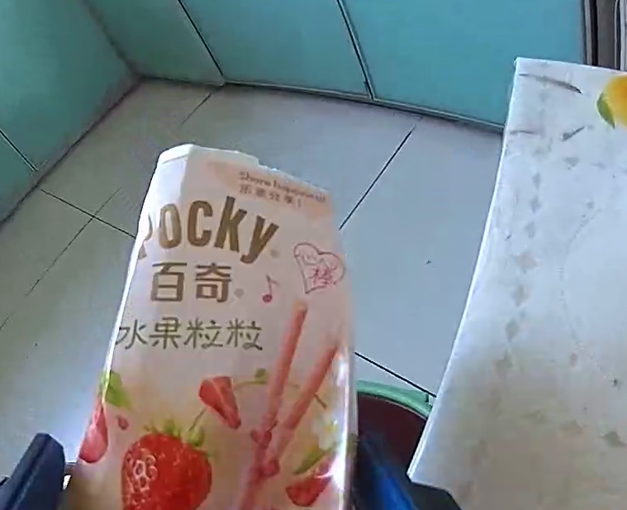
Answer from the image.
* **distance to point column 421, row 131 minus distance to point column 529, row 229:** 73.3 centimeters
* **lens-to-point column 488, row 440 distance:** 15.4 centimeters
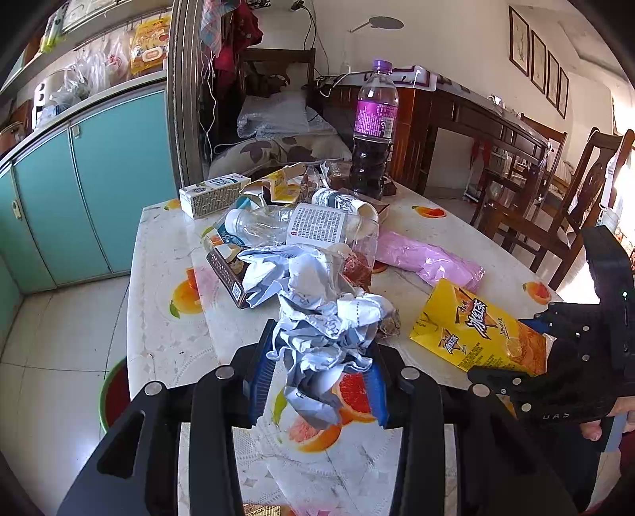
* **distance to point column 306, row 200 minus distance to point column 434, row 385:** 26.0 centimeters
* **lens-to-point column 299, row 130 distance:** 72.2 centimeters
